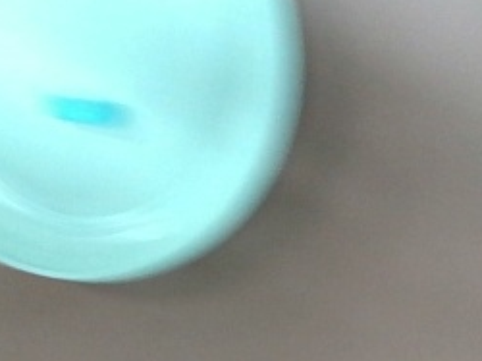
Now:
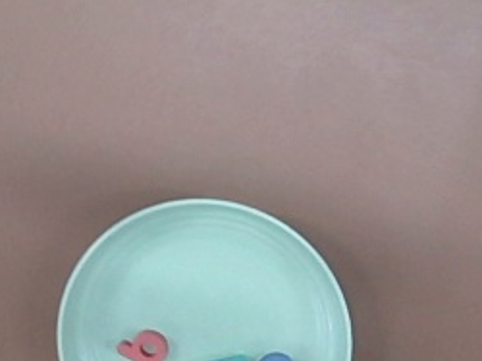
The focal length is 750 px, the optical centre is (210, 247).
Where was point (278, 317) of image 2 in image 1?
[182, 57]
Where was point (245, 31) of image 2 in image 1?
out of view
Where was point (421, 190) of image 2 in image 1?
out of view
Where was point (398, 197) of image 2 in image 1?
out of view
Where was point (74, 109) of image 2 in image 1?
out of view
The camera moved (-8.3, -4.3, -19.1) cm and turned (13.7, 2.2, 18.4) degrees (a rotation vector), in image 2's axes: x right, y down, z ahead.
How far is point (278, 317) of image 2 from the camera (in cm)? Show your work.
Match in image 1: (182, 57)
Lens distortion: small
Corrected for the turn = (182, 57) rotated by (-13.7, -2.2, -18.4) degrees = (126, 259)
Parallax in x = 126 - 278 = -152 px
Pixels from centre = 126 - 210 = -84 px
Depth = (focal length * move right - pixels from centre * move ahead) / parallax = (750 * (-8.3) - (-84) * (-19.1)) / (-152) = (-6225 - 1604.4) / (-152) = -7829.4 / (-152) = 51.5 cm
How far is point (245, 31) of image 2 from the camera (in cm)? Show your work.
Match in image 1: out of view, so can't triangulate
Estimated depth: about 48.4 cm
